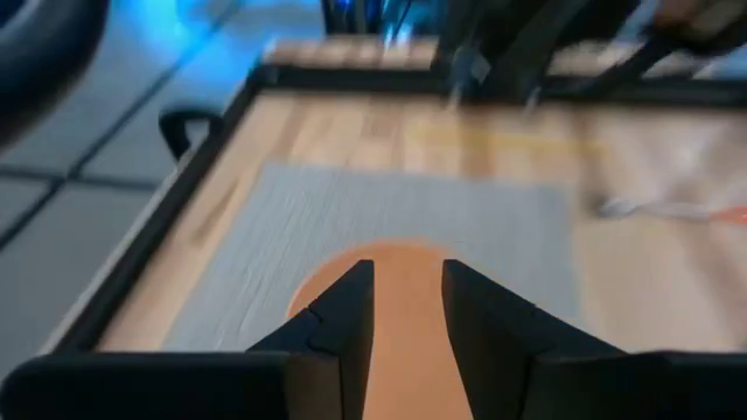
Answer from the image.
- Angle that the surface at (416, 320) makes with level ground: 24°
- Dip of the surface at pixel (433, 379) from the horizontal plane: 3°
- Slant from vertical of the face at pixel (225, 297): 89°
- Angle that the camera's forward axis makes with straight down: 42°
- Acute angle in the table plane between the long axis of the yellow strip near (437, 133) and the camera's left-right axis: 15°
